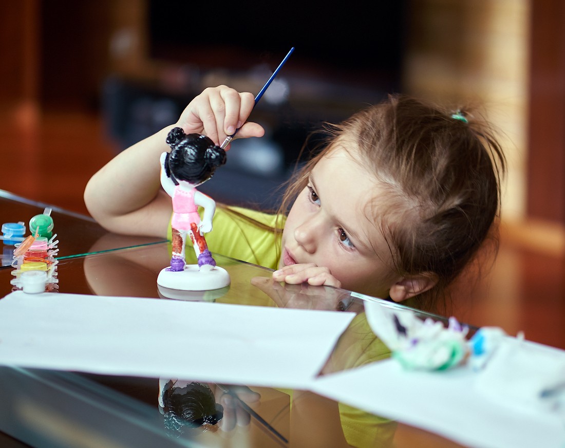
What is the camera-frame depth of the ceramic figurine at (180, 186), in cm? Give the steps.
Edge pixels: (194, 133), (192, 291)
True span parallel to the image plane ≈ 12.1 cm
Span in pixels = √((194 - 192)² + (291 - 133)²) = 158 px
Focal length ≈ 1330 px
Distance from the camera = focal length × true span / span in pixels = 1330 × 12.1 / 158 = 101.9 cm
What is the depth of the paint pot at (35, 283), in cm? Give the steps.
Edge pixels: (20, 279), (47, 279)
True span parallel to the image plane ≈ 2.0 cm
Span in pixels = 47 - 20 = 27 px
Distance from the camera = focal length × true span / span in pixels = 1330 × 2.0 / 27 = 98.5 cm
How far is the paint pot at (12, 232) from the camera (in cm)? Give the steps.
Edge pixels: (1, 231), (25, 231)
True span parallel to the image plane ≈ 2.1 cm
Span in pixels = 25 - 1 = 24 px
Distance from the camera = focal length × true span / span in pixels = 1330 × 2.1 / 24 = 116.4 cm
